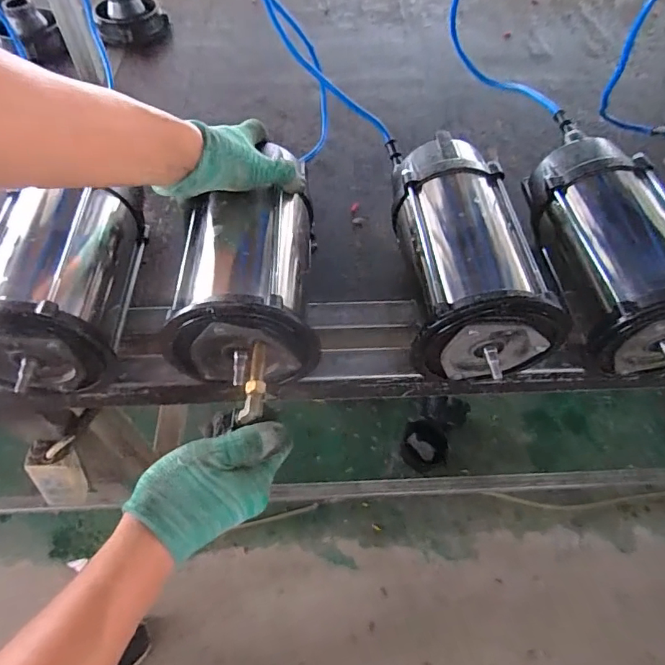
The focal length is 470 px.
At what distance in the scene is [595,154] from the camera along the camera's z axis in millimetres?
520

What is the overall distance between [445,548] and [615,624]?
0.414 metres

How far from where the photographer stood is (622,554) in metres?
1.185

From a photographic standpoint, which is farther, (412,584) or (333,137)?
(412,584)

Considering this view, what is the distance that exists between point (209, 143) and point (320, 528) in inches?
40.56

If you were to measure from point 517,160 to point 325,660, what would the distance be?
1089 mm

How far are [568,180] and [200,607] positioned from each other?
1133 mm

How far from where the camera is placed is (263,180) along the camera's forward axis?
1.497 ft

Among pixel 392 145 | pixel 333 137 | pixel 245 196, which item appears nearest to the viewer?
pixel 245 196

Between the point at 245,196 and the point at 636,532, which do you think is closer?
the point at 245,196

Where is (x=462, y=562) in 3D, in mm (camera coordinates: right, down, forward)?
(321, 569, 1159)

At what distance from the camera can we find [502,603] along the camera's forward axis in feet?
3.634

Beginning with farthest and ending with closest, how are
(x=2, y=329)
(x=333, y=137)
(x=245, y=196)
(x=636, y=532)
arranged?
(x=636, y=532) > (x=333, y=137) > (x=245, y=196) > (x=2, y=329)

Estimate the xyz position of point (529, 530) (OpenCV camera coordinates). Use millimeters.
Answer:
(503, 507, 1199)

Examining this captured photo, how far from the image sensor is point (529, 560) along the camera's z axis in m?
1.159

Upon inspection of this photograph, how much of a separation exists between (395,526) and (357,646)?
27.4cm

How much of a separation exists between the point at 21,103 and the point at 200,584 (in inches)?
43.75

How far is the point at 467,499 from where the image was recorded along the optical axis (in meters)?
1.225

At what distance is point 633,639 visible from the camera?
109.1 cm

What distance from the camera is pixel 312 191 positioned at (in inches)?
25.17

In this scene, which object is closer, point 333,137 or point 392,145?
point 392,145

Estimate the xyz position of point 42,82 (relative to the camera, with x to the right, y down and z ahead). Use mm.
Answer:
(-191, -165, 309)

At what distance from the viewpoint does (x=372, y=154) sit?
706 mm
